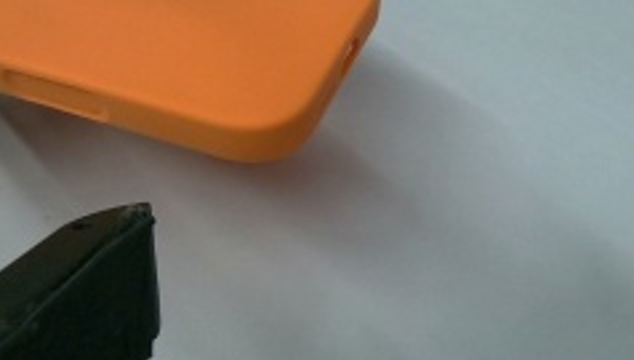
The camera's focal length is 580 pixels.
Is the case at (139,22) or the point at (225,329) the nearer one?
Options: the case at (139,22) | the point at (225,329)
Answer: the case at (139,22)
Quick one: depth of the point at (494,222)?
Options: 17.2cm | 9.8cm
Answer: 17.2cm
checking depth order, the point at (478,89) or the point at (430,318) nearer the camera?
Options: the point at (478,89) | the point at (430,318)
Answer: the point at (430,318)
